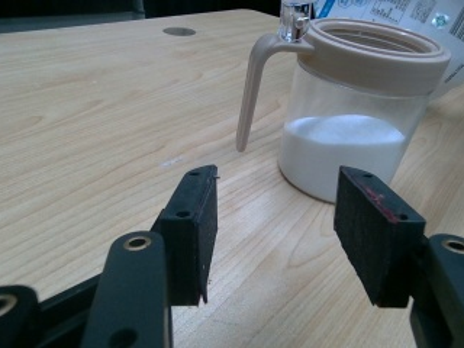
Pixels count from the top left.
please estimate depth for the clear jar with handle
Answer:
Roughly 15.3 cm
